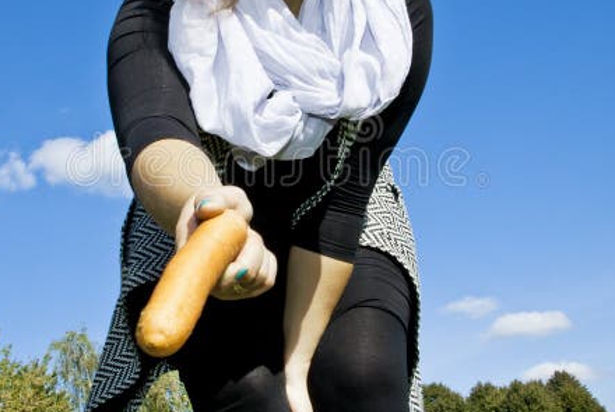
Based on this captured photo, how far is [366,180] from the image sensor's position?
8.16ft

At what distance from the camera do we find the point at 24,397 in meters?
36.6

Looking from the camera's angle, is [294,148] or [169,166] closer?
[169,166]

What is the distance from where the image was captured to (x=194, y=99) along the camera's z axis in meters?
1.99

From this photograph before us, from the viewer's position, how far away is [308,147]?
2153mm

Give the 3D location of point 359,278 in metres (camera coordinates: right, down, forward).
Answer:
(0.17, 0.24, 2.49)

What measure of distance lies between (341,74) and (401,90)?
318 mm

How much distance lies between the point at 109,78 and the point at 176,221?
0.64 m

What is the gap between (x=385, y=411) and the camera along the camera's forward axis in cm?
225

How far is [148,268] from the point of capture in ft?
7.24

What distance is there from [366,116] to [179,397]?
4314 centimetres

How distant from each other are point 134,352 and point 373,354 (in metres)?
0.72

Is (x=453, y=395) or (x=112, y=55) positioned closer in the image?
(x=112, y=55)

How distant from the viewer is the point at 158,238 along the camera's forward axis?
2259 mm

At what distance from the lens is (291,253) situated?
240 cm

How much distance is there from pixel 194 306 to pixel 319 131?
3.61 feet

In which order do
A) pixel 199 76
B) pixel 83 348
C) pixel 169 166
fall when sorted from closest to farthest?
pixel 169 166
pixel 199 76
pixel 83 348

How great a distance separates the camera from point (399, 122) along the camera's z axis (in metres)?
2.48

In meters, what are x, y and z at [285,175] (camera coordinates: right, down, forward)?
(-0.07, -0.10, 2.33)

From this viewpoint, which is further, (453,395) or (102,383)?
(453,395)

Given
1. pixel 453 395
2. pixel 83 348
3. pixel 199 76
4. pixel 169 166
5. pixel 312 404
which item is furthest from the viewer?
pixel 453 395

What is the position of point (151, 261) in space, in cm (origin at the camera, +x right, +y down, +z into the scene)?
(-47, 17, 222)

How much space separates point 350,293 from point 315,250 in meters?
0.20
